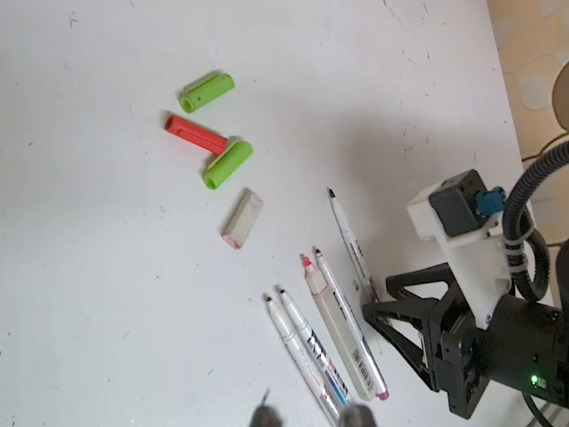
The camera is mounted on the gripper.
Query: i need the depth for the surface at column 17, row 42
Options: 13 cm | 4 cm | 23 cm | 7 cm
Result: 23 cm
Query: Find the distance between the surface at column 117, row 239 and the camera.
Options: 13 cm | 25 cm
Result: 25 cm
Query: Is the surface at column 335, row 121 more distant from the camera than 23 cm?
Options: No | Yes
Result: Yes
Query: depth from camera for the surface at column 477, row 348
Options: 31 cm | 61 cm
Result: 31 cm
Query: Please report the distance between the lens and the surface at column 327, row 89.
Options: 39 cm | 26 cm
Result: 39 cm
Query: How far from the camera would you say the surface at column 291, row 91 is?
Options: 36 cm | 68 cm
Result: 36 cm
